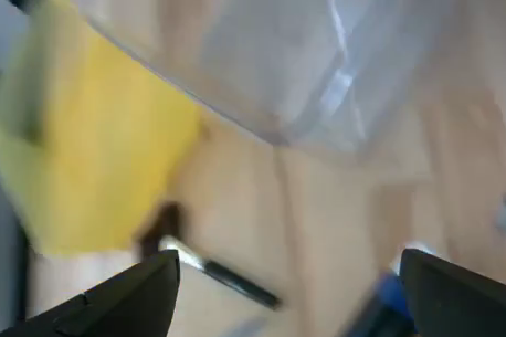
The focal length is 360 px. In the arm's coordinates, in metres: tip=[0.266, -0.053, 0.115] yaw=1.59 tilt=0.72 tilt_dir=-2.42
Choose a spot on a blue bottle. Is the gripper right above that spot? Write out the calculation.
Blue bottle: at (371, 336)
Going straight down, the gripper lands at: (382, 263)
Offset right in the image ≈ -0.003 m
Offset up in the image ≈ -0.040 m
Image right, in the arm's axes = (cos(yaw), sin(yaw)) = (cos(1.59), sin(1.59)) = (-0.019, 1.000)
Image up, in the arm's axes = (-sin(yaw), cos(yaw)) = (-1.000, -0.019)
Move = offset right × image right + offset up × image up = -0.003 × (-0.019, 1.000) + (-0.040) × (-1.000, -0.019) = (0.040, -0.002) m
New position = tip + move = (0.266, -0.053) + (0.040, -0.002) = (0.306, -0.055) m
Distance to move = √(0.040² + (-0.002)²) = 0.040 m
Lined up (within 0.02 m)? 0.040 ≥ 0.02, so no
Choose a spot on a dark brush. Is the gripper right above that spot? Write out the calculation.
Dark brush: at (222, 277)
Going straight down, the gripper lands at: (382, 263)
Offset right in the image ≈ -0.120 m
Offset up in the image ≈ -0.010 m
Image right, in the arm's axes = (cos(yaw), sin(yaw)) = (cos(1.59), sin(1.59)) = (-0.019, 1.000)
Image up, in the arm's axes = (-sin(yaw), cos(yaw)) = (-1.000, -0.019)
Move = offset right × image right + offset up × image up = -0.120 × (-0.019, 1.000) + (-0.010) × (-1.000, -0.019) = (0.012, -0.120) m
New position = tip + move = (0.266, -0.053) + (0.012, -0.120) = (0.278, -0.173) m
Distance to move = √(0.012² + (-0.120)²) = 0.121 m
Lined up (within 0.02 m)? 0.121 ≥ 0.02, so no
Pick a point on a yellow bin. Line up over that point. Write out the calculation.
Yellow bin: at (83, 164)
Going straight down, the gripper lands at: (382, 263)
Offset right in the image ≈ -0.329 m
Offset up in the image ≈ 0.115 m
Image right, in the arm's axes = (cos(yaw), sin(yaw)) = (cos(1.59), sin(1.59)) = (-0.019, 1.000)
Image up, in the arm's axes = (-sin(yaw), cos(yaw)) = (-1.000, -0.019)
Move = offset right × image right + offset up × image up = -0.329 × (-0.019, 1.000) + 0.115 × (-1.000, -0.019) = (-0.109, -0.331) m
New position = tip + move = (0.266, -0.053) + (-0.109, -0.331) = (0.157, -0.384) m
Distance to move = √((-0.109)² + (-0.331)²) = 0.348 m
Lined up already (within 0.02 m)? 0.348 ≥ 0.02, so no
